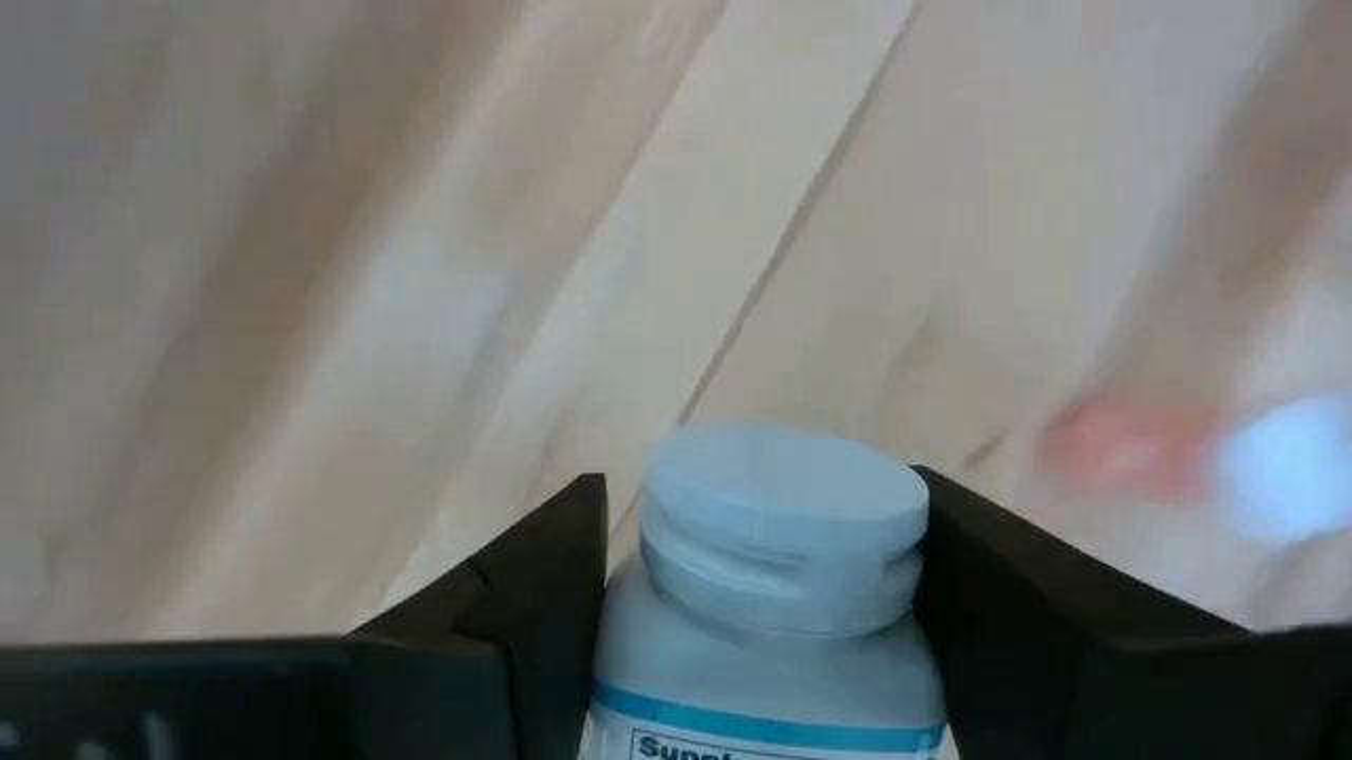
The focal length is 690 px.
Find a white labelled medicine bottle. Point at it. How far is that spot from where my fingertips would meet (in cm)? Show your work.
Where the fingertips would meet: pixel (745, 507), depth ~ 11.0 cm
White labelled medicine bottle: pixel (767, 663), depth ~ 8.1 cm
Ahead = object depth - fingertip depth = 8.1 - 11.0 = -2.9 cm
Right of the fingertips ~ 0.0 cm
Down from the fingertips ~ 1.4 cm
Distance = sqrt(ahead**2 + right**2 + down**2) = sqrt((-2.9)**2 + 0.0**2 + 1.4**2) = 3.2 cm
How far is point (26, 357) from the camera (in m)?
0.175
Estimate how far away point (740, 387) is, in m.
0.185
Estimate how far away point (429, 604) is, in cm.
6.5
